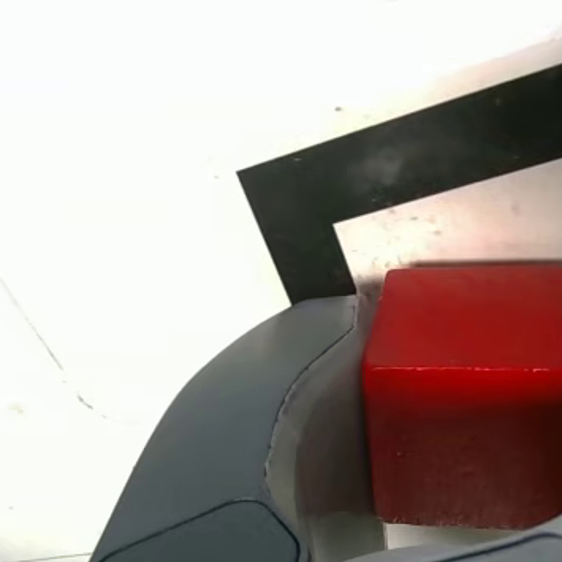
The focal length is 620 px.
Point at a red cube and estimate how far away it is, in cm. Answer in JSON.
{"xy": [478, 358], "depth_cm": 10.9}
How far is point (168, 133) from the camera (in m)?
0.143
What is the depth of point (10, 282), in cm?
17.2
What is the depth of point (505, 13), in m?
0.121
